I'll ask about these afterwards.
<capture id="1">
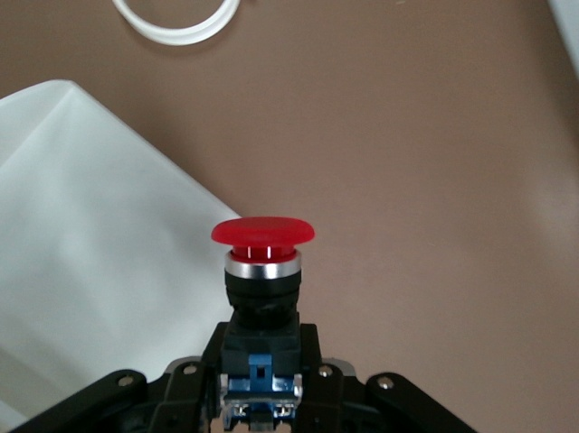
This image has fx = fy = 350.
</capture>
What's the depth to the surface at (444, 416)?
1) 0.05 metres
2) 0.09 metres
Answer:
2) 0.09 metres
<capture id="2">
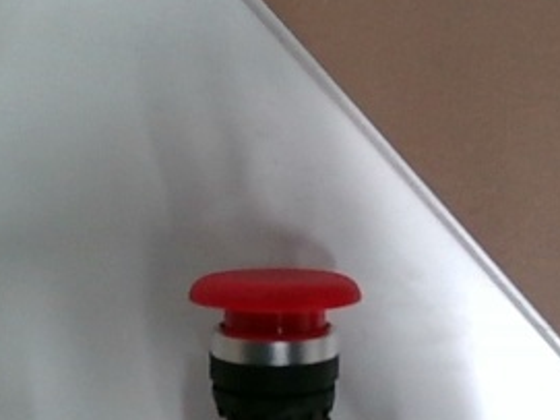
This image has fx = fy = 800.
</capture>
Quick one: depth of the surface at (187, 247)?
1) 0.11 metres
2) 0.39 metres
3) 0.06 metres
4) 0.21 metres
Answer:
4) 0.21 metres
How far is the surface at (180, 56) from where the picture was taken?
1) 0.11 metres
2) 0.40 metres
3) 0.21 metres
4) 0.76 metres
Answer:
3) 0.21 metres
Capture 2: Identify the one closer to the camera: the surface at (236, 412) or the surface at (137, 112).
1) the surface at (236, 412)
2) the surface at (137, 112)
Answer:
1) the surface at (236, 412)
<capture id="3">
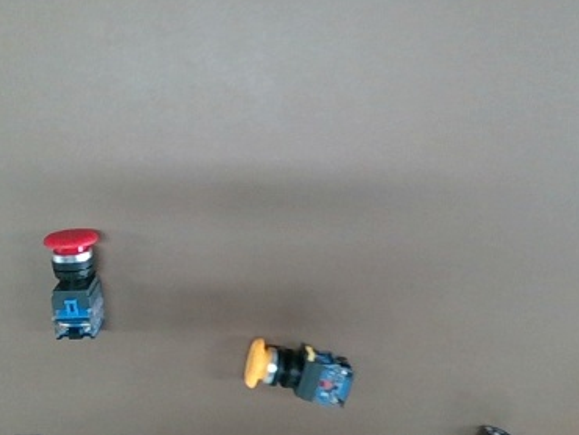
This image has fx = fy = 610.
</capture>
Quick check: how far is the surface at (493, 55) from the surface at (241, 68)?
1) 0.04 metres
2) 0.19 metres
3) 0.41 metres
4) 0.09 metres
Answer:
2) 0.19 metres
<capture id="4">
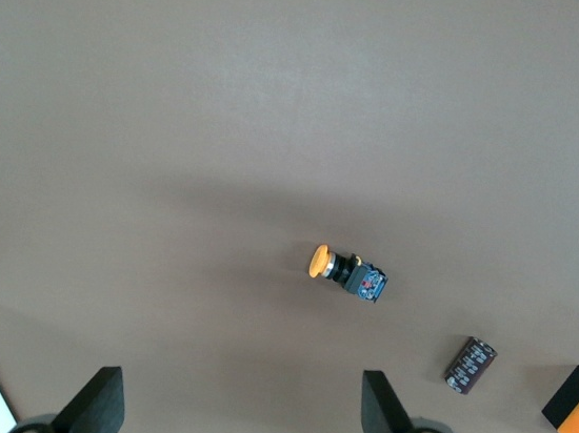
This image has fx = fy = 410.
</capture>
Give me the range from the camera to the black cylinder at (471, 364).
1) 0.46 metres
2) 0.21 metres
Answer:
1) 0.46 metres
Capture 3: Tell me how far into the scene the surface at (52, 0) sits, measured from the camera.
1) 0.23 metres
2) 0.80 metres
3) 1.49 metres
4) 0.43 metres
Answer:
4) 0.43 metres
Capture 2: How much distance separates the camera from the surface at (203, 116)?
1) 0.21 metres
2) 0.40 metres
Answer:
1) 0.21 metres
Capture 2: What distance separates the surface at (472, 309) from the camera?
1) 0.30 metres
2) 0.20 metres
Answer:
2) 0.20 metres
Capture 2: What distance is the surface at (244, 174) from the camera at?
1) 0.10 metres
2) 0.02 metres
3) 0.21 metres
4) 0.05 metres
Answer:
3) 0.21 metres
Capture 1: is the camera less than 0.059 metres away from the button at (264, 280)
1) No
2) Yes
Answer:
1) No
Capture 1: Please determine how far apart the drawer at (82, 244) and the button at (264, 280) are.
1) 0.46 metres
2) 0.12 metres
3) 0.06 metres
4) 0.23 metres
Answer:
4) 0.23 metres
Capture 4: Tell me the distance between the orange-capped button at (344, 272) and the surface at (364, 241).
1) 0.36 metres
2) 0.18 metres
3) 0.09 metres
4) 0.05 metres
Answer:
4) 0.05 metres
